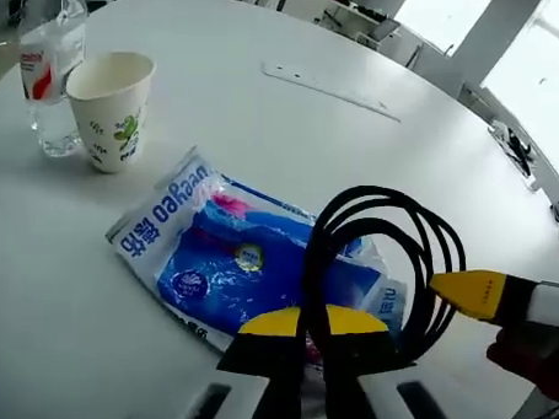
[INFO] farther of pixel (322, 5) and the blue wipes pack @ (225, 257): Pixel (322, 5).
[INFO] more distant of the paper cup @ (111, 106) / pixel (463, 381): Pixel (463, 381).
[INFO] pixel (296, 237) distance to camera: 17.8 cm.
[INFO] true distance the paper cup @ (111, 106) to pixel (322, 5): 329.9 cm.
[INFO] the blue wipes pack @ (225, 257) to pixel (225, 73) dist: 28.8 cm.
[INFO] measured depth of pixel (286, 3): 224.9 cm.
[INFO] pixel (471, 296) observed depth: 10.0 cm.
